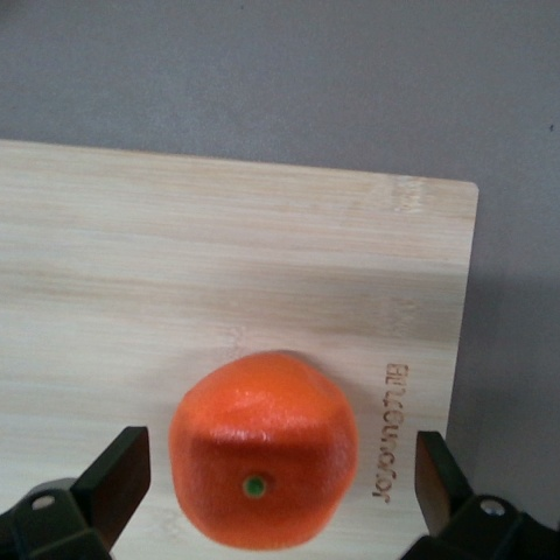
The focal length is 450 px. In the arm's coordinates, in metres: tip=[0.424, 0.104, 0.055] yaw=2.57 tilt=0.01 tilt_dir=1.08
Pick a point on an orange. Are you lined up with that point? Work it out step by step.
Orange: at (263, 438)
Spot straight below the gripper: (283, 456)
Error right in the picture ≈ -0.007 m
Error up in the picture ≈ 0.009 m
Picture right, in the arm's axes = (cos(yaw), sin(yaw)) = (cos(2.57), sin(2.57)) = (-0.841, 0.541)
Picture up, in the arm's axes = (-sin(yaw), cos(yaw)) = (-0.541, -0.841)
Move = error right × picture right + error up × picture up = -0.007 × (-0.841, 0.541) + 0.009 × (-0.541, -0.841) = (0.001, -0.011) m
Target = tip + move = (0.424, 0.104) + (0.001, -0.011) = (0.425, 0.093) m
Distance to move = √(0.001² + (-0.011)²) = 0.011 m
Lined up (within 0.02 m)? 0.011 < 0.02, so yes
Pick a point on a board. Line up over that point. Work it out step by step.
Board: at (104, 277)
Spot straight below the gripper: (283, 456)
Error right in the picture ≈ -0.083 m
Error up in the picture ≈ 0.062 m
Picture right, in the arm's axes = (cos(yaw), sin(yaw)) = (cos(2.57), sin(2.57)) = (-0.841, 0.541)
Picture up, in the arm's axes = (-sin(yaw), cos(yaw)) = (-0.541, -0.841)
Move = error right × picture right + error up × picture up = -0.083 × (-0.841, 0.541) + 0.062 × (-0.541, -0.841) = (0.036, -0.097) m
Target = tip + move = (0.424, 0.104) + (0.036, -0.097) = (0.460, 0.007) m
Distance to move = √(0.036² + (-0.097)²) = 0.103 m
Lined up before moving (within 0.02 m)? 0.103 ≥ 0.02, so no
